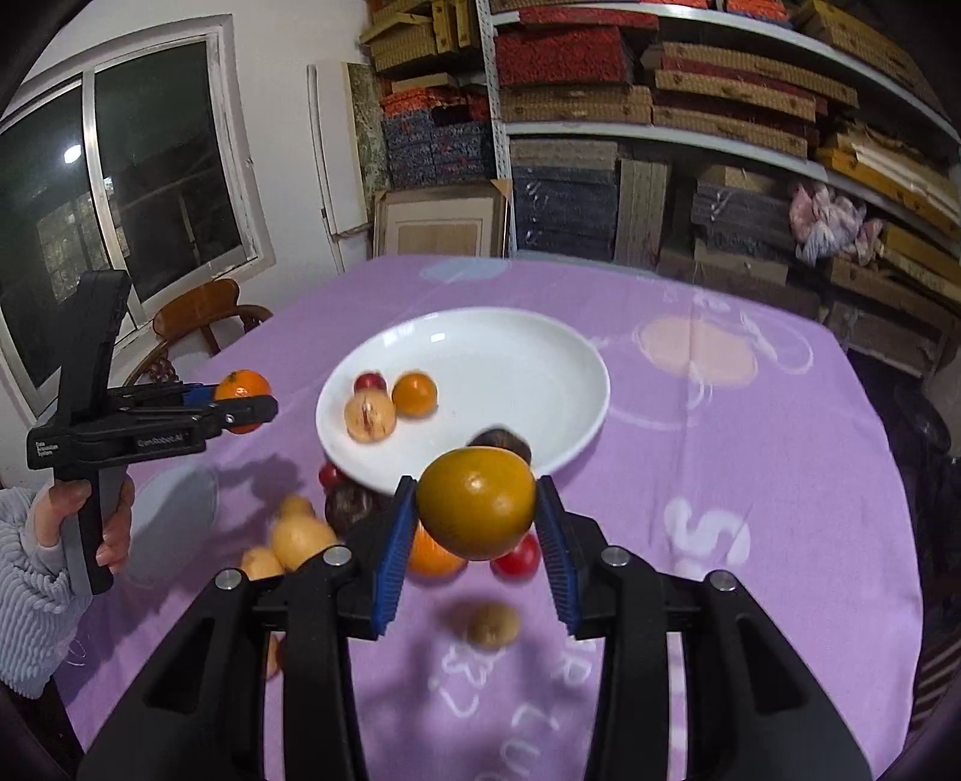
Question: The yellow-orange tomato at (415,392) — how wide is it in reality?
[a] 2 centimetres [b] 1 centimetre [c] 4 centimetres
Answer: c

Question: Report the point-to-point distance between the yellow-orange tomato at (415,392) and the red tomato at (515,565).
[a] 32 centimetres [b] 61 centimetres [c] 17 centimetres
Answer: c

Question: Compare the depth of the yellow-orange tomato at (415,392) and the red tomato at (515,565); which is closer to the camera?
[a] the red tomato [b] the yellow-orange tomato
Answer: a

